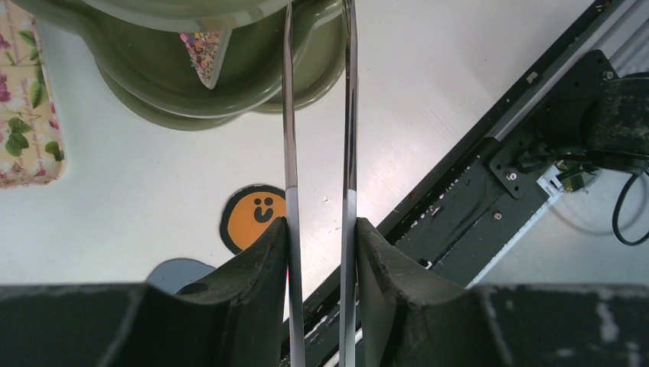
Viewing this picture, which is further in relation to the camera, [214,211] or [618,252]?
[618,252]

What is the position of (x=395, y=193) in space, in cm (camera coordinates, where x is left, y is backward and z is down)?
(-8.3, -39.9, 1.0)

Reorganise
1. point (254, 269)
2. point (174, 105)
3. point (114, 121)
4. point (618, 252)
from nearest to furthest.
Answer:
point (254, 269)
point (174, 105)
point (114, 121)
point (618, 252)

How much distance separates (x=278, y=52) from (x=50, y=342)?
20.7 centimetres

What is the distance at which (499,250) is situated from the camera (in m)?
0.432

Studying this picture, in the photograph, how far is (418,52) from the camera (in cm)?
37.1

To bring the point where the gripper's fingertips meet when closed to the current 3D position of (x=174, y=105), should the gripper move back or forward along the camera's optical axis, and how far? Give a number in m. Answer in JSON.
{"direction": "forward", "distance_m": 0.056}

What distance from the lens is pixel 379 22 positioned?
358 millimetres

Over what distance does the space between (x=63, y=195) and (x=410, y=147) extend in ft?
1.245

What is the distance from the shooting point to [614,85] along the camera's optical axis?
0.299 meters

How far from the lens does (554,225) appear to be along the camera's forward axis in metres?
0.446

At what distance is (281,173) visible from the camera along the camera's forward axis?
1.214 ft

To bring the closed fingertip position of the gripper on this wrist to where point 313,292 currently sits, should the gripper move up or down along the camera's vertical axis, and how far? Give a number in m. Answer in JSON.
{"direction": "down", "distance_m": 0.115}

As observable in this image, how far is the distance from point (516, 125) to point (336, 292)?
0.305 meters

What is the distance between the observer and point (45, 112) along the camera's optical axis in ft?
1.040

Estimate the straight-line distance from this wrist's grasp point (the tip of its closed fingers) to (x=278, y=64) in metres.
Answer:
0.119

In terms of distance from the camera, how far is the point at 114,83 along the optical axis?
31.6 centimetres

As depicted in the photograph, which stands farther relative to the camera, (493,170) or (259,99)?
(493,170)

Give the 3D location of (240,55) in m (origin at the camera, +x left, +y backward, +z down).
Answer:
(0.053, -0.203, -0.080)

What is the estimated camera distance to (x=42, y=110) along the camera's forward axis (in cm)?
31.6

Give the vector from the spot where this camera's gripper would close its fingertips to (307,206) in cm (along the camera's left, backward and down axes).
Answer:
(2.1, -23.3, 0.7)

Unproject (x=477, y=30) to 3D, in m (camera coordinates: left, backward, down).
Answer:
(-0.176, -0.379, -0.179)

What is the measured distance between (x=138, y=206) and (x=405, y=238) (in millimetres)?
308

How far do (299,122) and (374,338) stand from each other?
0.996 feet

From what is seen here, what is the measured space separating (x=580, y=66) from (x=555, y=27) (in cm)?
5.8

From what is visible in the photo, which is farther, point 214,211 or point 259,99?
point 214,211

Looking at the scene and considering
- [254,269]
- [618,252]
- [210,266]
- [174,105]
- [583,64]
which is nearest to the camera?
[254,269]
